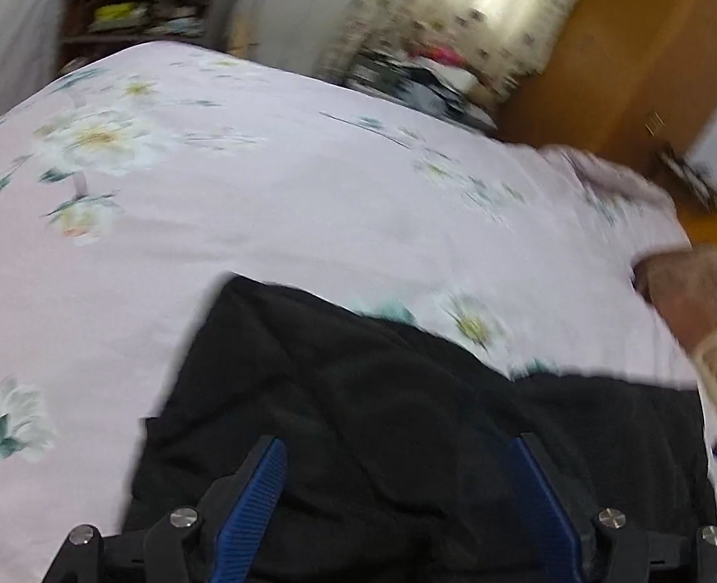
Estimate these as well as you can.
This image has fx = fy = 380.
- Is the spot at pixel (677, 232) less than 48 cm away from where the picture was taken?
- No
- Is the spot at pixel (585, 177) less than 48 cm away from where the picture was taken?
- No
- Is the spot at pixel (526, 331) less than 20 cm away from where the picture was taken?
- No
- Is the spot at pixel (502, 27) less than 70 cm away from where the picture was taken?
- No
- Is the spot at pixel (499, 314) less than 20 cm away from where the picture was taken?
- No
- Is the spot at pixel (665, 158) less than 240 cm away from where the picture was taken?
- Yes
